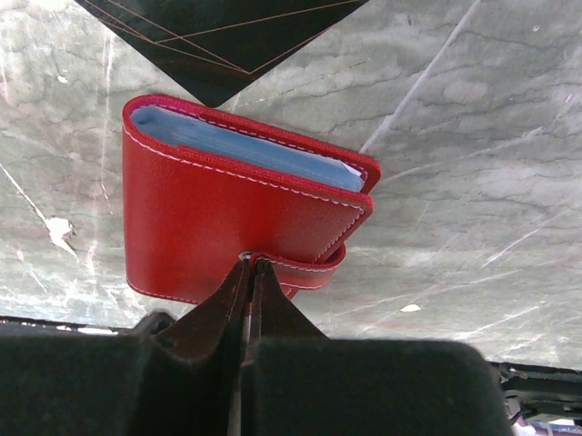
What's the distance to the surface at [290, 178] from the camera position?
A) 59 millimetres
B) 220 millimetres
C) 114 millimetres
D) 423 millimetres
C
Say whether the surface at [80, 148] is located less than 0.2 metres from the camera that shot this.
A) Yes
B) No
A
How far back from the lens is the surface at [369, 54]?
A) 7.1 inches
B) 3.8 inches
B
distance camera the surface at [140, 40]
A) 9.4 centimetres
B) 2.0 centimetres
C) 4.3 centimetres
A
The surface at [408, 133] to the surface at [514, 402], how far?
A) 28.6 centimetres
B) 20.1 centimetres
A
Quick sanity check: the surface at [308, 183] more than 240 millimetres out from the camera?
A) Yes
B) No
B
